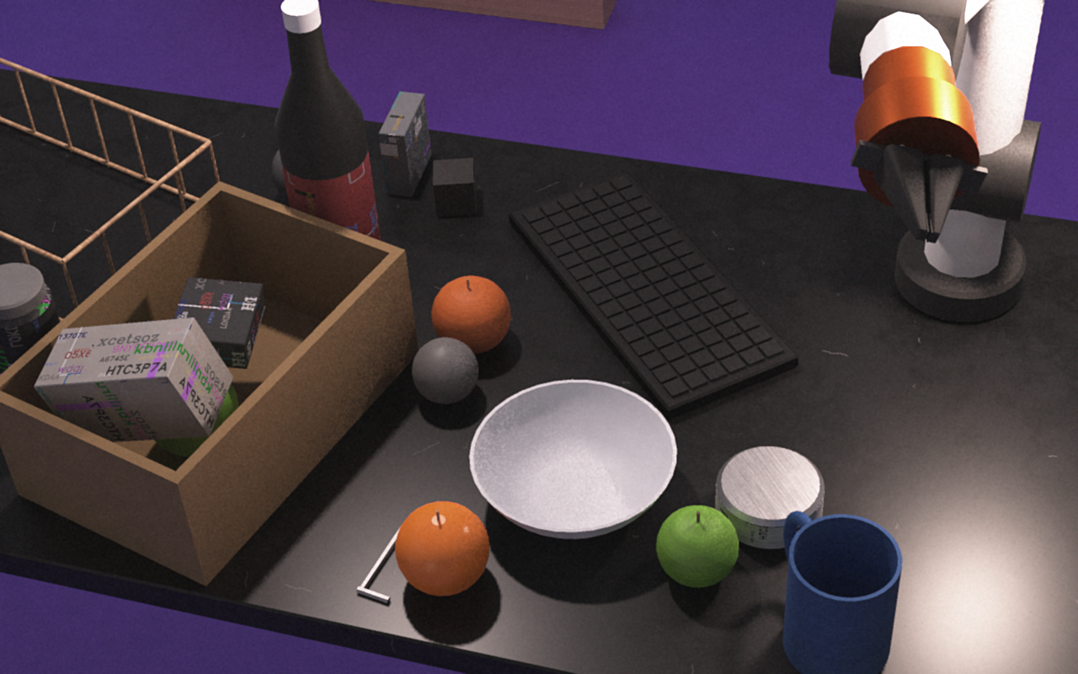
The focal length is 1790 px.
What's the distance from my viewpoint to the box at pixel (136, 380)? Round it.
1.4 metres.
Say which is nearer to the lens: the ball at pixel (445, 371) or the spot at pixel (136, 644).
The ball at pixel (445, 371).
Give me the range from the camera to the bowl at pixel (573, 457). Round it.
1.5 metres.
For this image, determine the depth of the spot at pixel (582, 284). Round it.
1.6 metres.
